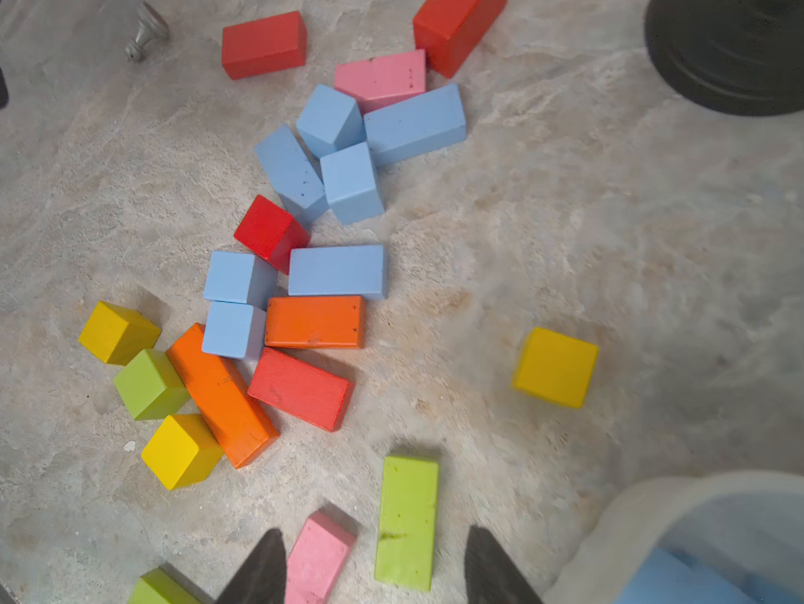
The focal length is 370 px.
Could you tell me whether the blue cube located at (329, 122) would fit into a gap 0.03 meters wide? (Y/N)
N
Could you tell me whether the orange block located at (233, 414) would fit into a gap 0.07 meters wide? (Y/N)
Y
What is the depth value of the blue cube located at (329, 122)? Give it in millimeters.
234 millimeters
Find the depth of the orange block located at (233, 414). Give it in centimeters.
23.5 centimeters
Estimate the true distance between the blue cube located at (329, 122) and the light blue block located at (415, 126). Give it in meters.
0.054 meters
